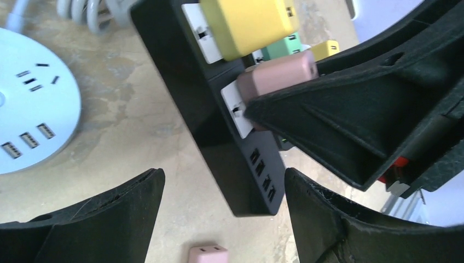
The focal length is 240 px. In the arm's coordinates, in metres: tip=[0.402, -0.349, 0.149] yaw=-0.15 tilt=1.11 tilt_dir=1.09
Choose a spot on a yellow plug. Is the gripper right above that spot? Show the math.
Yellow plug: pixel (250, 23)
Spot straight below the gripper: (214, 173)
Gap right in the picture: about -0.008 m (measured in the arm's xy plane; from this camera angle, the point appears right of the landing spot)
Gap up in the picture: about 0.079 m
Picture right, in the arm's axes = (cos(yaw), sin(yaw)) = (cos(-0.15), sin(-0.15)) = (0.989, -0.149)
Picture up, in the arm's axes = (-sin(yaw), cos(yaw)) = (0.149, 0.989)
Move = gap right * picture right + gap up * picture up = -0.008 * (0.989, -0.149) + 0.079 * (0.149, 0.989) = (0.004, 0.079) m
New position = tip + move = (0.402, -0.349) + (0.004, 0.079) = (0.406, -0.270) m
Distance to move = sqrt(0.004^2 + 0.079^2) = 0.079 m
Lined up (within 0.02 m)? 0.079 >= 0.02, so no
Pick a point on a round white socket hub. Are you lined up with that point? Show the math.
Round white socket hub: pixel (39, 89)
Spot straight below the gripper: (214, 173)
Gap right in the picture: about -0.109 m
Gap up in the picture: about 0.064 m
Picture right, in the arm's axes = (cos(yaw), sin(yaw)) = (cos(-0.15), sin(-0.15)) = (0.989, -0.149)
Picture up, in the arm's axes = (-sin(yaw), cos(yaw)) = (0.149, 0.989)
Move = gap right * picture right + gap up * picture up = -0.109 * (0.989, -0.149) + 0.064 * (0.149, 0.989) = (-0.098, 0.080) m
New position = tip + move = (0.402, -0.349) + (-0.098, 0.080) = (0.304, -0.269) m
Distance to move = sqrt((-0.098)^2 + 0.080^2) = 0.127 m
Lined up (within 0.02 m)? 0.127 >= 0.02, so no
